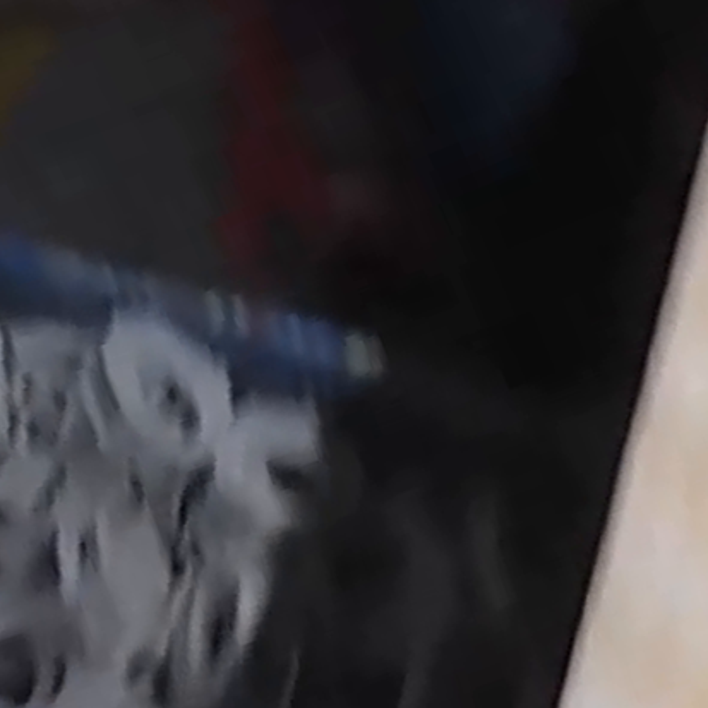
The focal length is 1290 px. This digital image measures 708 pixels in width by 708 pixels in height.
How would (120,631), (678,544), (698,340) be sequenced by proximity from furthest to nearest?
1. (120,631)
2. (698,340)
3. (678,544)

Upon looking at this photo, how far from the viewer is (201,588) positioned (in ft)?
3.215

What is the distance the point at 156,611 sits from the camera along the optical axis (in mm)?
977

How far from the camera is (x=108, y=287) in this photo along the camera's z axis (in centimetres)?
97.2

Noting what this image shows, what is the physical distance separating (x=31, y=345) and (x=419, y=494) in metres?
0.323

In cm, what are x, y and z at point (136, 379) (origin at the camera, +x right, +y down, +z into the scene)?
(-15.8, 1.9, 95.0)

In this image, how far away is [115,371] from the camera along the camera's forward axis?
0.939m

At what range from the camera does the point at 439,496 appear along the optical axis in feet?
3.309

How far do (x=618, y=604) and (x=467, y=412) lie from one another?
58.1cm

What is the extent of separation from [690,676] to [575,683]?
0.126 feet

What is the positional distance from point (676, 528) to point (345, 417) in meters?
0.587

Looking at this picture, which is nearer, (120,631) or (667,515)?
(667,515)

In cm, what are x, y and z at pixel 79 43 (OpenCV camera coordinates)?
(-33.2, -37.6, 157.7)

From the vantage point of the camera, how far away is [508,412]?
1.011 metres

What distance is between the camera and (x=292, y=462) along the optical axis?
97.7 cm

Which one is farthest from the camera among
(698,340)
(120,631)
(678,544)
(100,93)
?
(100,93)

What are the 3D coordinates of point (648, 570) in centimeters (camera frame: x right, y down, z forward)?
(10.2, 7.5, 44.3)

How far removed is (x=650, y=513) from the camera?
455 mm

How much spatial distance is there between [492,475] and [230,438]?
0.678 ft

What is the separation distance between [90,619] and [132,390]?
17.5cm

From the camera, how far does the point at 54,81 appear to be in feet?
5.269

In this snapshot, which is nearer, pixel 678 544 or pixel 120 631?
pixel 678 544
